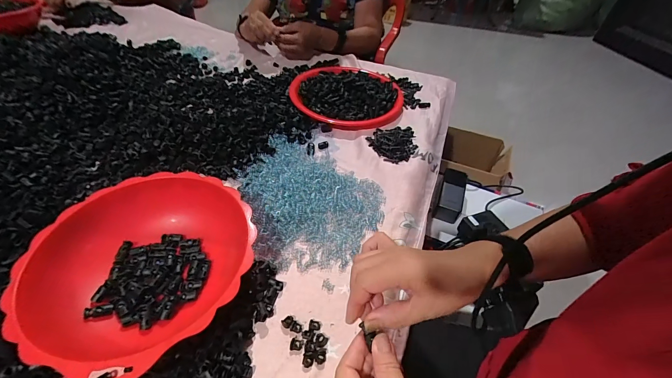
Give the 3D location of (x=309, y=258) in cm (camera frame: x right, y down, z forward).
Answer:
(-3.7, 9.8, 42.9)

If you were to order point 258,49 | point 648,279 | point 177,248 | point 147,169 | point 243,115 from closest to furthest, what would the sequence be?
point 648,279, point 177,248, point 147,169, point 243,115, point 258,49

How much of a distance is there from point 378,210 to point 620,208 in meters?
0.289

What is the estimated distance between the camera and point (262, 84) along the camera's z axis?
28.96 inches

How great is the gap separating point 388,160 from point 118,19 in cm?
105.1

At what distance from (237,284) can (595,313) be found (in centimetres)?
34.9

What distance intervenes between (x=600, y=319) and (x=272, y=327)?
32.9 cm

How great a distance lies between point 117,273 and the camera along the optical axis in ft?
1.262

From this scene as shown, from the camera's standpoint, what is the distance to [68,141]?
545 millimetres

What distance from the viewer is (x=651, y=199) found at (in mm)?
298

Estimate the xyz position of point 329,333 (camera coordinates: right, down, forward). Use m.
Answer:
(-0.007, 0.173, 0.360)

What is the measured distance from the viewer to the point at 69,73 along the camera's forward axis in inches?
24.02

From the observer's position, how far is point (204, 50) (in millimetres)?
872

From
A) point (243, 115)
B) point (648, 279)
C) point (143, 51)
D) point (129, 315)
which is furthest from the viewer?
point (143, 51)

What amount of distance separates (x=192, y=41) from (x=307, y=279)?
0.891 metres

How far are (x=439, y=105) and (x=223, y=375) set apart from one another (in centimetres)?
69.4

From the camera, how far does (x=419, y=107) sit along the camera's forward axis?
2.410 ft

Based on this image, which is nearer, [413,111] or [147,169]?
[147,169]

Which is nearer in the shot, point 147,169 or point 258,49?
point 147,169

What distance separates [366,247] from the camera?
1.146ft

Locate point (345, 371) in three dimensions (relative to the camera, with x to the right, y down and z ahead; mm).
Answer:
(8, 157, 261)

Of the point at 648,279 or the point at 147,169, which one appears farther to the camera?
the point at 147,169

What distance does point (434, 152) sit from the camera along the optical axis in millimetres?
618
